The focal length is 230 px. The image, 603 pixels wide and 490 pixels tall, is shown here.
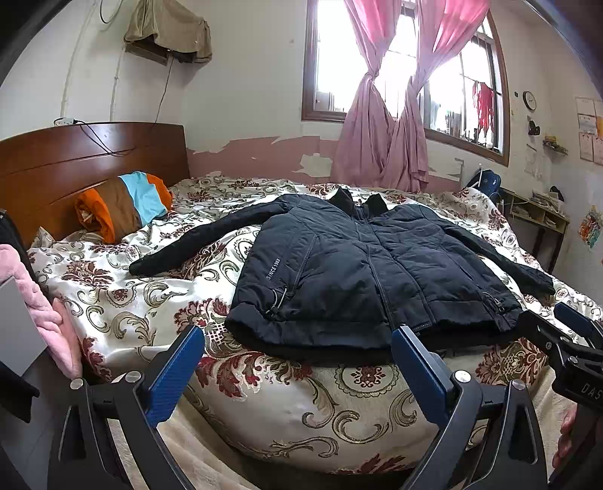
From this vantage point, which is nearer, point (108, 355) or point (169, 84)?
point (108, 355)

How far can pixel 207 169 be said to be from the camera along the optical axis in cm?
154.9

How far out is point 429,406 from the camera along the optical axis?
0.217 ft

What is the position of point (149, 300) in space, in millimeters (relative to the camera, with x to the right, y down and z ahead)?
(-266, 67, 354)

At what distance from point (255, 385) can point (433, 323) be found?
21.8 centimetres

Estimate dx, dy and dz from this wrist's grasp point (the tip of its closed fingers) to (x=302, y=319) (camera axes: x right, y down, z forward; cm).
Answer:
(0.6, 3.7, 15.8)

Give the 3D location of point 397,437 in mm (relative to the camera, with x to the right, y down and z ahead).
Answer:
(122, 215, 206)

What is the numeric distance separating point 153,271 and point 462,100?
222.0 centimetres

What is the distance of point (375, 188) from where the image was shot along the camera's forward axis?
142.2 cm

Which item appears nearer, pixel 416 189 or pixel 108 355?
pixel 108 355

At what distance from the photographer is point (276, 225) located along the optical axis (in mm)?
480

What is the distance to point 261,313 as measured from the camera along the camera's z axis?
0.291 meters

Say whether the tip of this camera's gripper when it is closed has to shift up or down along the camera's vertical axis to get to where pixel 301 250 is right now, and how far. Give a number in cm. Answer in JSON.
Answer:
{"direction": "up", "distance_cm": 5.6}

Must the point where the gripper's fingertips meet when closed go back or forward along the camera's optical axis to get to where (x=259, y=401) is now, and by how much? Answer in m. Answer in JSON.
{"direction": "forward", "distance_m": 0.093}

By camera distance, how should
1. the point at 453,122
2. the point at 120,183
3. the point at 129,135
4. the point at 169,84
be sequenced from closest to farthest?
1. the point at 120,183
2. the point at 129,135
3. the point at 169,84
4. the point at 453,122

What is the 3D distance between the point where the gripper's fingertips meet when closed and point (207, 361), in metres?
0.164

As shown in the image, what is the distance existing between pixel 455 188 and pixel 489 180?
30.8cm

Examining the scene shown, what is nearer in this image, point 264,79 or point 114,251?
point 114,251

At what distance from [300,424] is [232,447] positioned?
0.097 metres

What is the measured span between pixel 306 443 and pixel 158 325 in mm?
263

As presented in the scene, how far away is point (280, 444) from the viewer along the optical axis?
0.671 ft

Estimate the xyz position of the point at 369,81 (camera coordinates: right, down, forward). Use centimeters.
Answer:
(49.1, -124.3, 117.8)

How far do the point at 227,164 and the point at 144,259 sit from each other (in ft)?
4.172

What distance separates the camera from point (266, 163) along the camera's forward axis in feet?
4.967

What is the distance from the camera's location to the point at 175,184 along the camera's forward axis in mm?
1342

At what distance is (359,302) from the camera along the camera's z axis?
0.301m

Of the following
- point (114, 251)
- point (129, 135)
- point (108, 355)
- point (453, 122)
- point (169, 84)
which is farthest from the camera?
point (453, 122)
